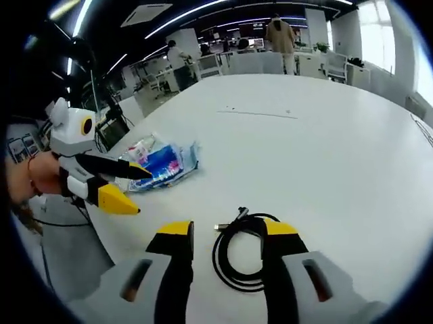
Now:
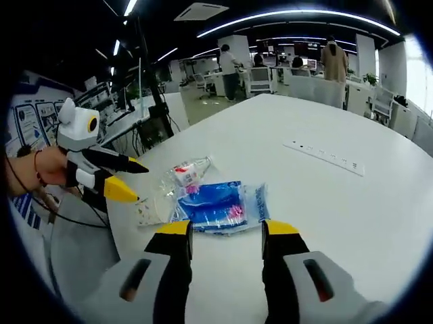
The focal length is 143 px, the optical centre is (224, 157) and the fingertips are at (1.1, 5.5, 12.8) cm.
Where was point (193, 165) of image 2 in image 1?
[141, 142]
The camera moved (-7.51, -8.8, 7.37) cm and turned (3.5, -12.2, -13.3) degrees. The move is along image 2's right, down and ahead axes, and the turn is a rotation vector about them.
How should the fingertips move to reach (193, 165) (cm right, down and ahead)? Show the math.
In image 1: (141, 142)
Lens distortion: too large to triangulate
Depth ≈ 35.5 cm
Right of the camera = (x - centre x) × depth / focal length = (193 - 224) × 35.5 / 143 = -7.7 cm
Down from the camera = (y - centre y) × depth / focal length = (165 - 157) × 35.5 / 143 = 2.0 cm
Offset = (right, down, depth) - fingertips = (-7.7, 2.0, 35.5) - (1.1, 5.5, 12.8) = (-8.8, -3.5, 22.7) cm
Would the fingertips close on that exact spot? no
